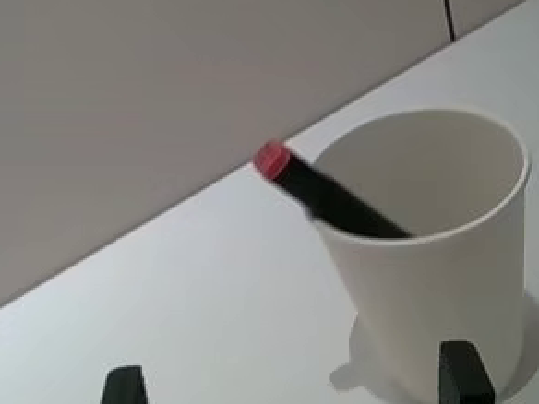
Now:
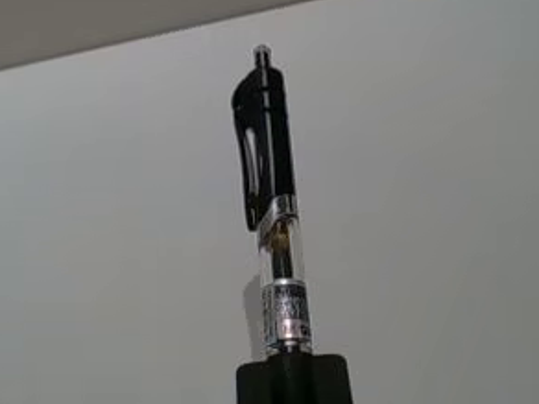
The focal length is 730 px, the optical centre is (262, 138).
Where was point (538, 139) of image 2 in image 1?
[304, 331]
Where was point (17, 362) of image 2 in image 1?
out of view
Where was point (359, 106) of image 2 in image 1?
[148, 349]
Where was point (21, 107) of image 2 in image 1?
out of view
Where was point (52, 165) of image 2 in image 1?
out of view
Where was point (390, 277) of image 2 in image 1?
out of view
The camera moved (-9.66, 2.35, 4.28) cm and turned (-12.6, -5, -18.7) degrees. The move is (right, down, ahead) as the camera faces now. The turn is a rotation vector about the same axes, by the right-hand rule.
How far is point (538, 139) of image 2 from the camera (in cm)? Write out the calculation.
Match in image 1: (304, 331)
Lens distortion: small
Corrected for the turn = (304, 331) rotated by (12.6, 5, 18.7) degrees = (328, 183)
Disparity in x = 328 - 538 = -210 px
Pixels from centre = 328 - 262 = 66 px
Depth = (focal length * move right - pixels from centre * move ahead) / disparity = (730 * (-9.66) - 66 * 4.28) / (-210) = (-7051.8 - 282.48) / (-210) = -7334.28 / (-210) = 34.9 cm
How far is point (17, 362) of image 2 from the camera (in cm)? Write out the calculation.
Match in image 1: out of view, so can't triangulate
Estimated depth ≈ 27.6 cm
